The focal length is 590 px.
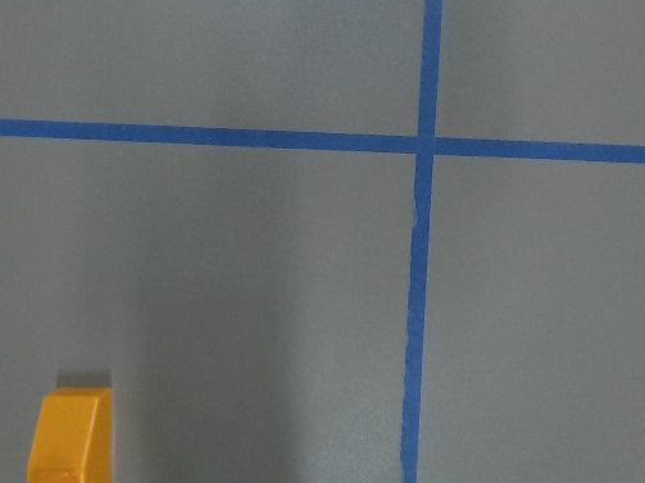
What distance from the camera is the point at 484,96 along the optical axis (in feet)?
1.086

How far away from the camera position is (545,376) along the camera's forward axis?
0.336m

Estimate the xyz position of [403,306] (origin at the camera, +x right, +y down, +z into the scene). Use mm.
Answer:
(46, 37, 337)

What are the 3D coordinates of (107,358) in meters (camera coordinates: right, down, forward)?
(-0.124, 0.067, 0.344)

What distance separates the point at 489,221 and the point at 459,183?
0.087ft

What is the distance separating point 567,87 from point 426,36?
84 mm

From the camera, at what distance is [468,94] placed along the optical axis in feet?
1.086

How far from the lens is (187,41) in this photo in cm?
33.6

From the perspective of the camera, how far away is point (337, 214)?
336 mm

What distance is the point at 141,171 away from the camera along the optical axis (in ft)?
1.113

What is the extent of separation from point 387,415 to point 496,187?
5.63 inches

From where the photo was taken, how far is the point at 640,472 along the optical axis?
0.336 meters

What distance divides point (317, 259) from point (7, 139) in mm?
193

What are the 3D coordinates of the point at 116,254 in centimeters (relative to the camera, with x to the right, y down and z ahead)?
(-11.9, 0.7, 34.2)

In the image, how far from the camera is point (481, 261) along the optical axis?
335mm

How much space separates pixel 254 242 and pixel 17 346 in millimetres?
151

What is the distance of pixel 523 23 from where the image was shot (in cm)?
32.9

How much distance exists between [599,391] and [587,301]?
0.051 metres
